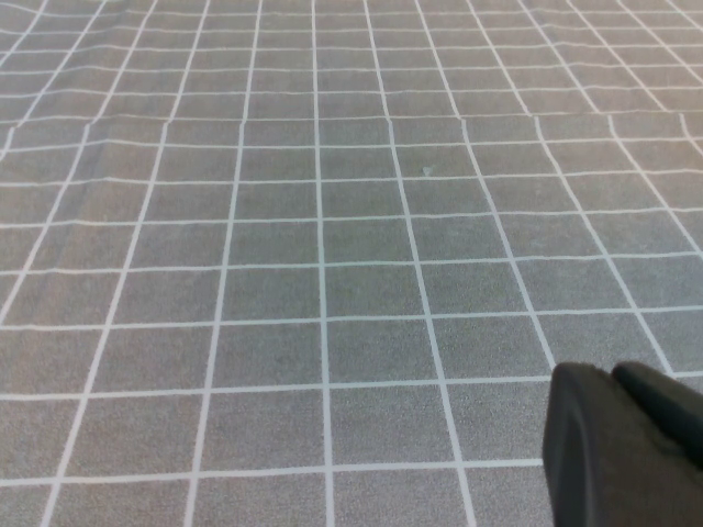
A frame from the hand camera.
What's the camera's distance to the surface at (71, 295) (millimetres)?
370 mm

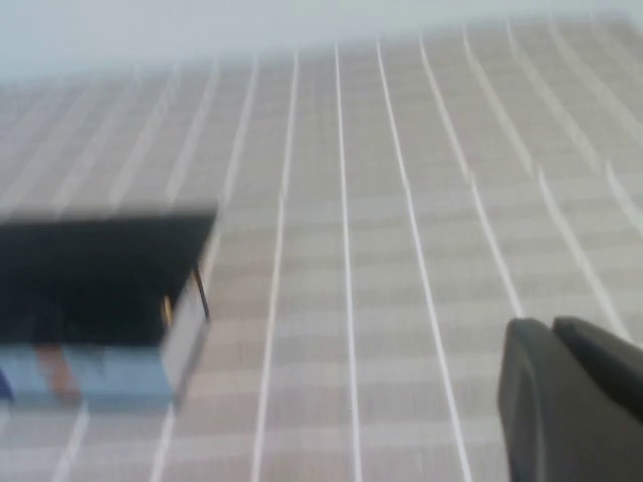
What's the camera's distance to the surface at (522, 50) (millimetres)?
690 mm

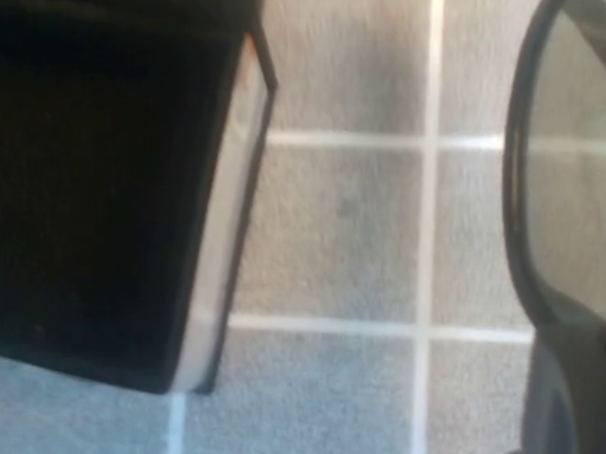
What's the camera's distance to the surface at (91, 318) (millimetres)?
140 mm

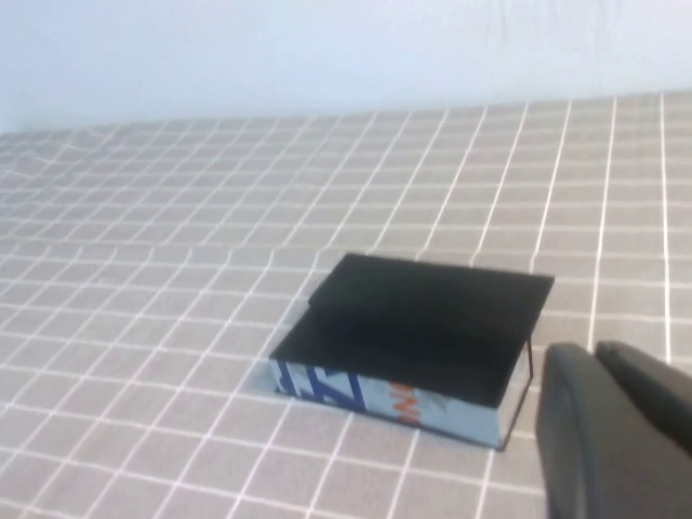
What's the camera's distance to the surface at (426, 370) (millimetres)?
421 mm

